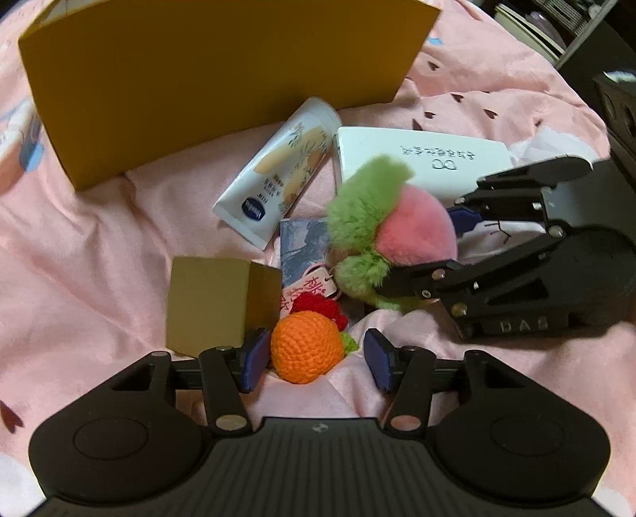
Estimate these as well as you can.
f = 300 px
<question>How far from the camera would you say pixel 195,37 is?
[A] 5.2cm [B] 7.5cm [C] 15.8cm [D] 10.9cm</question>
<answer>[D]</answer>
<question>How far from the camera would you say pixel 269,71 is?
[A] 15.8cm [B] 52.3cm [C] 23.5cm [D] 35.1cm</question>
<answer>[A]</answer>
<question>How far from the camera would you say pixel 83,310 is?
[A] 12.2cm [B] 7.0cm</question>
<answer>[A]</answer>
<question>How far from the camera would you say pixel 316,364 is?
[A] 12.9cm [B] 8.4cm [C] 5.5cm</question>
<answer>[A]</answer>
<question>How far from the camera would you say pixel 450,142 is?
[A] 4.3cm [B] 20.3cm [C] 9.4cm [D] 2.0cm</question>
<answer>[B]</answer>
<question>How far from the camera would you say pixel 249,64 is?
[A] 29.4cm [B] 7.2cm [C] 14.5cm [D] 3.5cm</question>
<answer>[C]</answer>
